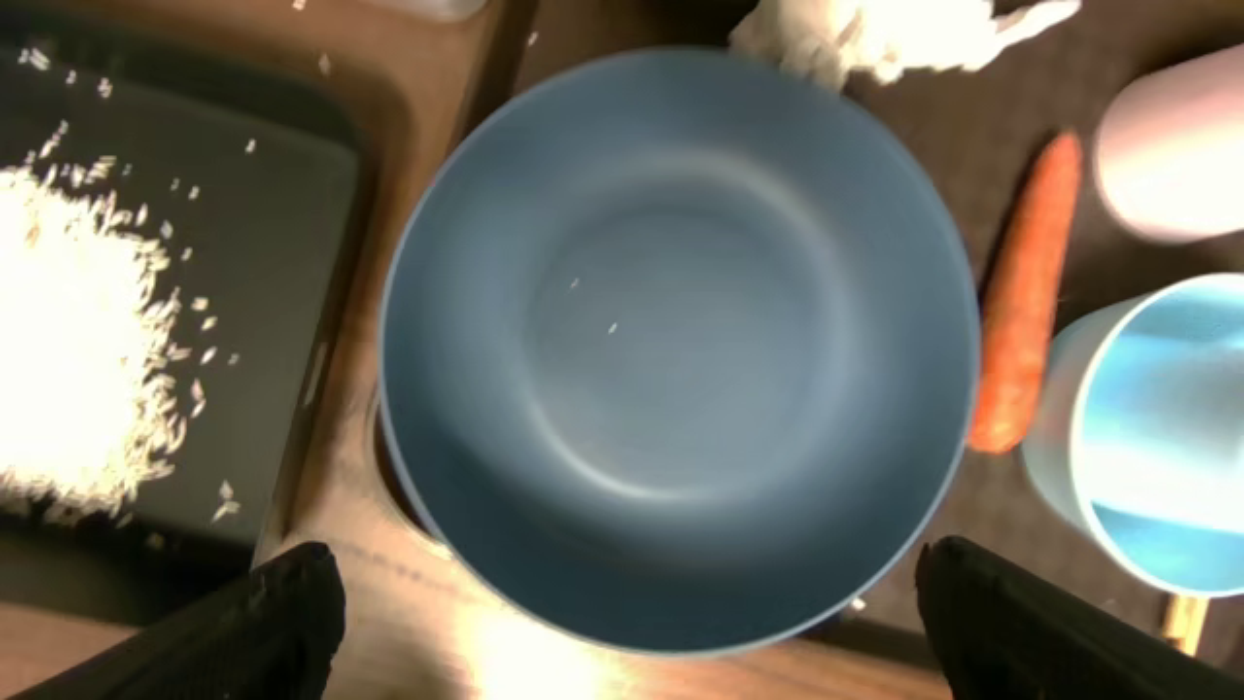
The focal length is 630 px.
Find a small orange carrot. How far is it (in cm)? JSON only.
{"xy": [1021, 300], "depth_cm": 24.7}
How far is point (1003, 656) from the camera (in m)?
0.08
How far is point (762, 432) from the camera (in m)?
0.26
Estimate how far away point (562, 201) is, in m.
0.24
